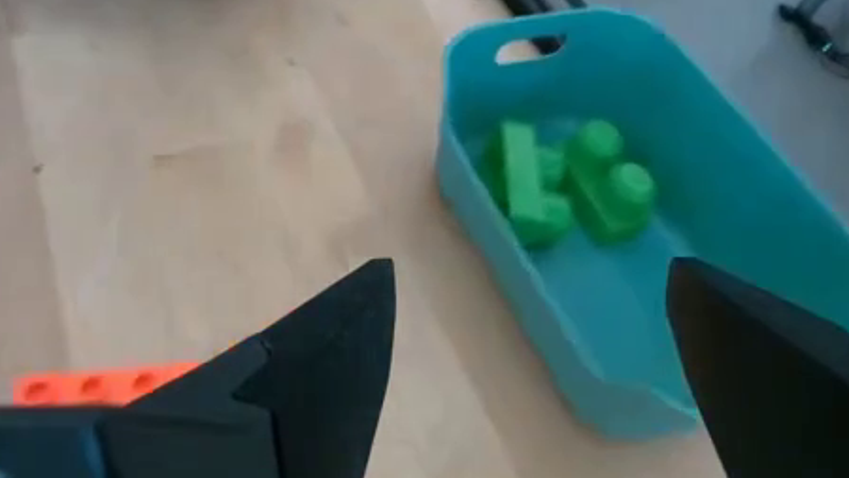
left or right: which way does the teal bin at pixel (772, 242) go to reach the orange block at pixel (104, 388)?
Left
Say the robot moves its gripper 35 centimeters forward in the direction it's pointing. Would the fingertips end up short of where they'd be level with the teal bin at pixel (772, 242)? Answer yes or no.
No
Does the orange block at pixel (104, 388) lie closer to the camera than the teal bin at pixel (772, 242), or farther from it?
Closer
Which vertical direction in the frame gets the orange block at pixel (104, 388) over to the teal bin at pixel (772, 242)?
Up
